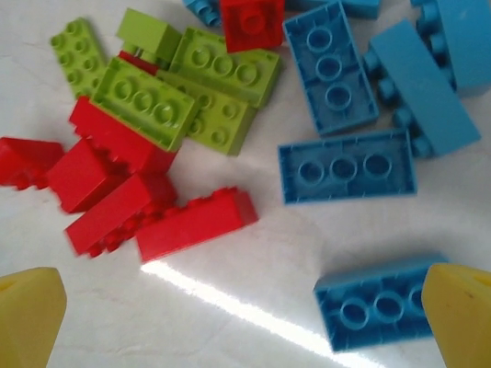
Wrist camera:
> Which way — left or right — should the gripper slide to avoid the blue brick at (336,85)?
left
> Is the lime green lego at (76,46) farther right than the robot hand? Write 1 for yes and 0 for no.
0
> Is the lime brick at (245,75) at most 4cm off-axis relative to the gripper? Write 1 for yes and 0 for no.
1
